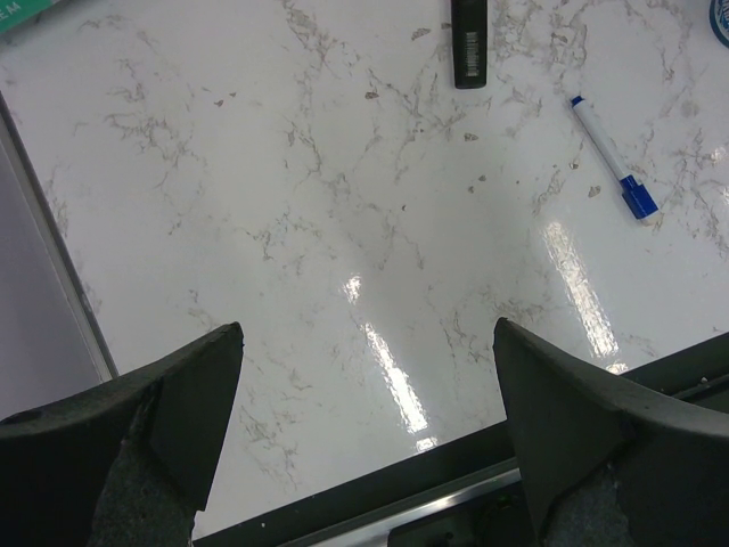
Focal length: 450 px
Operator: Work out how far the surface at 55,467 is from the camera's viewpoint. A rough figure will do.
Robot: approx. 0.06 m
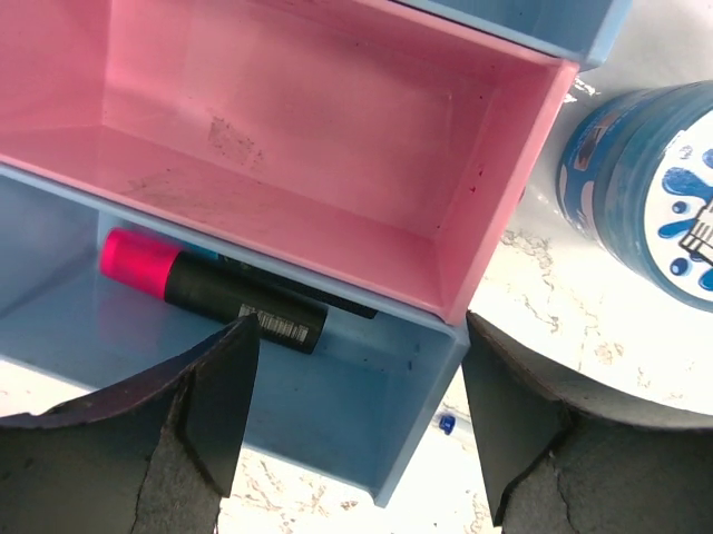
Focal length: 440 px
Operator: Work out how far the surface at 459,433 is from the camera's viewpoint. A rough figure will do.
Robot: approx. 0.23 m
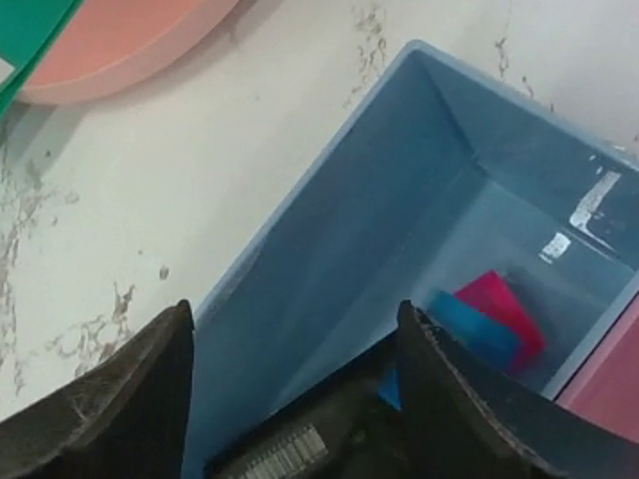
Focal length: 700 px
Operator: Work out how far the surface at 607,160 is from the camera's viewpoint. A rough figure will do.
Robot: approx. 0.14 m
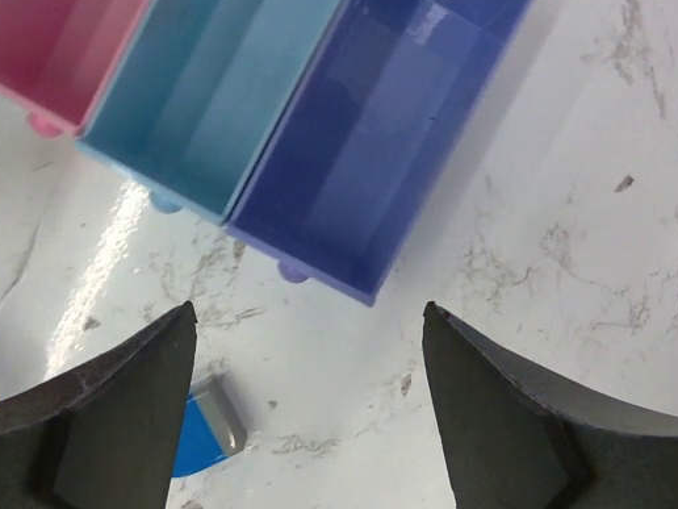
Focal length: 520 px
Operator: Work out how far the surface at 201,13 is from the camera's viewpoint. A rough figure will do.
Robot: approx. 0.29 m
